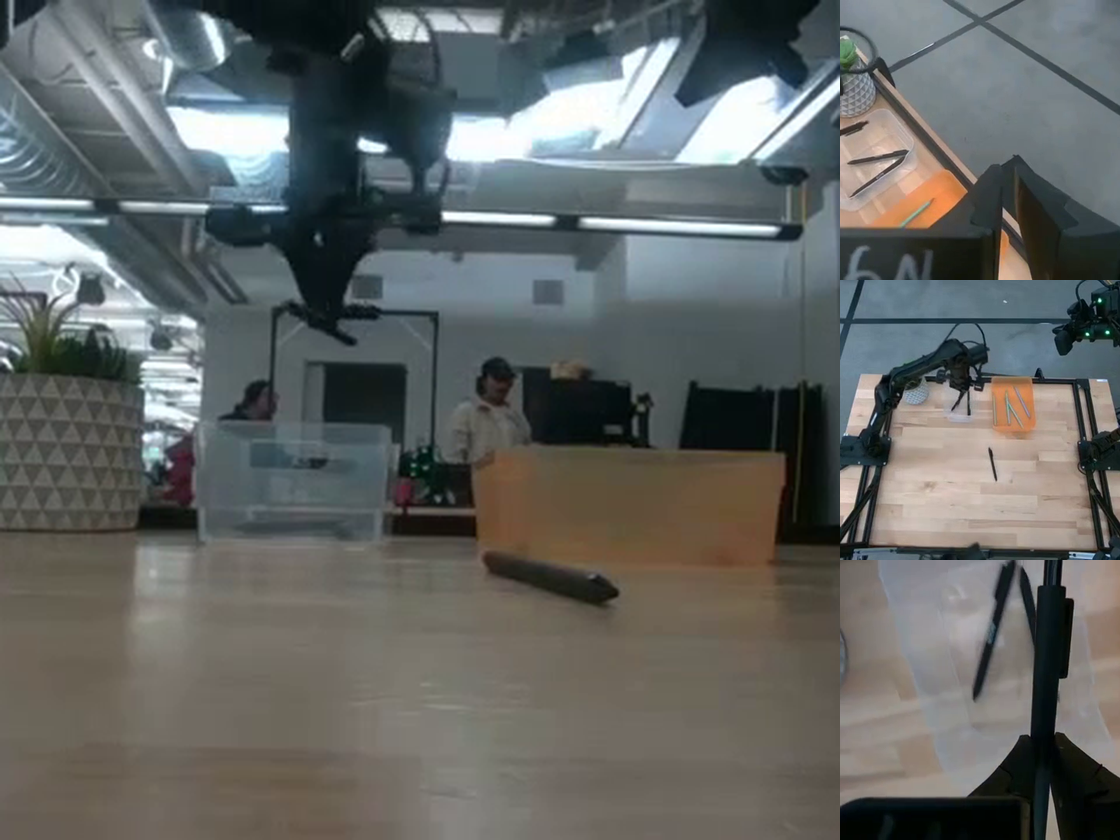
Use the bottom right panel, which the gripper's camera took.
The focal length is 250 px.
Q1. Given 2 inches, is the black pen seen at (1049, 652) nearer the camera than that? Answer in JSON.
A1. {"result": false}

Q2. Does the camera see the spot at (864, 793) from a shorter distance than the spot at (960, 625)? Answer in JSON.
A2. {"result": false}

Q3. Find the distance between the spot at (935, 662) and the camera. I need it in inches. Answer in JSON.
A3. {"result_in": 10.7}

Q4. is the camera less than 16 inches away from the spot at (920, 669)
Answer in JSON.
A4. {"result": true}

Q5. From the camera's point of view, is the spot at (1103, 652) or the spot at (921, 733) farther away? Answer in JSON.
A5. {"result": "spot at (921, 733)"}

